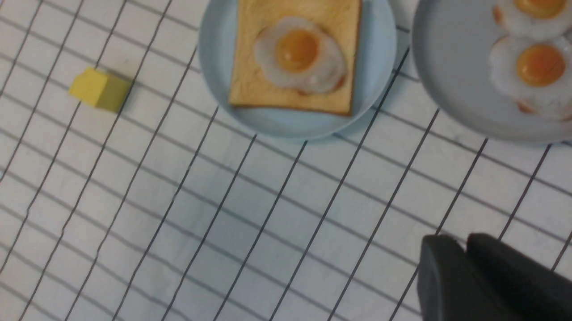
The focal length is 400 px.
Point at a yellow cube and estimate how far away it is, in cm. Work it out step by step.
Pixel: (98, 88)
Edge pixels: (92, 106), (105, 73)
Apparent size = √((105 − 92)² + (106 − 73)²) = 35 px
True size ≈ 3.4 cm
Depth = focal length × true size ÷ apparent size = 400 × 3.4 ÷ 35 = 38.9 cm
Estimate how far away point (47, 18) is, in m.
0.448
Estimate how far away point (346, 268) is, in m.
0.380
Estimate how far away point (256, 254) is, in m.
0.396
